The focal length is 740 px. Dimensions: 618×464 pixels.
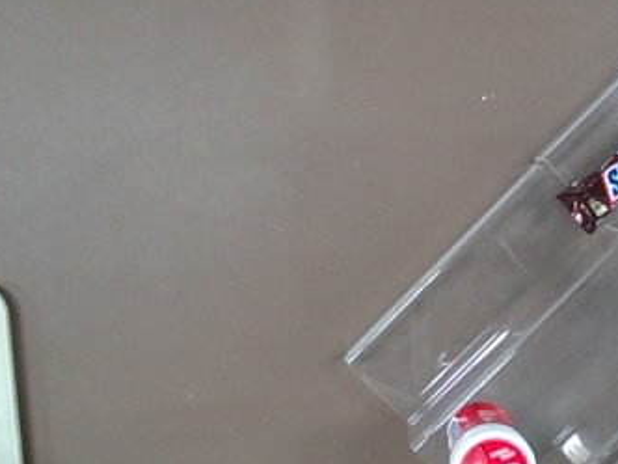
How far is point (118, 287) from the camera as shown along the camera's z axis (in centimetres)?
63.1

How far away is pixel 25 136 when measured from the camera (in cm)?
63.6

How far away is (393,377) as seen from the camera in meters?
0.606

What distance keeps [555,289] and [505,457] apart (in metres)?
0.217

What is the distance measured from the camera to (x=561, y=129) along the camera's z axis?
0.589 m

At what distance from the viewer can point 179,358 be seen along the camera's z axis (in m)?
0.626

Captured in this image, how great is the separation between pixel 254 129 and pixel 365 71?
10.2cm

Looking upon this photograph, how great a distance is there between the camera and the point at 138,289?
628mm

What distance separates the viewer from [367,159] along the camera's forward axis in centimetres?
60.7

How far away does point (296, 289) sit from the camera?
2.015 feet

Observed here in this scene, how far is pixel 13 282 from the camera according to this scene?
0.639 meters

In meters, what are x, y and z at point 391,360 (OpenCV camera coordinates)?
(0.069, 0.107, 0.606)

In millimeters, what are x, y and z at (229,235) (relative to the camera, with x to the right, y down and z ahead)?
(-64, 3, 619)

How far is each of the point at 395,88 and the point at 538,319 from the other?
0.223 m

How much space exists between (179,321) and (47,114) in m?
0.196

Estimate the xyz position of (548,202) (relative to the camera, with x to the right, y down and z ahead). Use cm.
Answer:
(19.6, -2.5, 59.1)

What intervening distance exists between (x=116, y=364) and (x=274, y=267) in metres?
0.154

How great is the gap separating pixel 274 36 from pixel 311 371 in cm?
27.5
